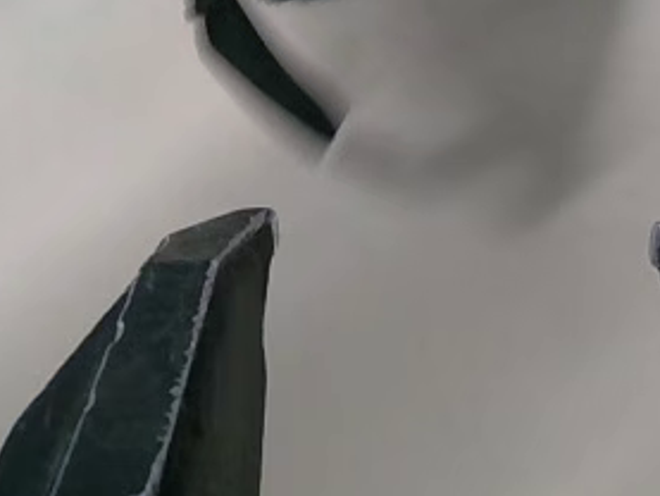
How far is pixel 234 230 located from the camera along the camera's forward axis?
0.293ft

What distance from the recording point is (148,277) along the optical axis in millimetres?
78

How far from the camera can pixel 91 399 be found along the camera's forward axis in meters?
0.068

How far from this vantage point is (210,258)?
0.080m

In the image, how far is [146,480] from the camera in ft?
0.204

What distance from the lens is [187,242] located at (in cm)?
8.7

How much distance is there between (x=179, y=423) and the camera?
6.6cm
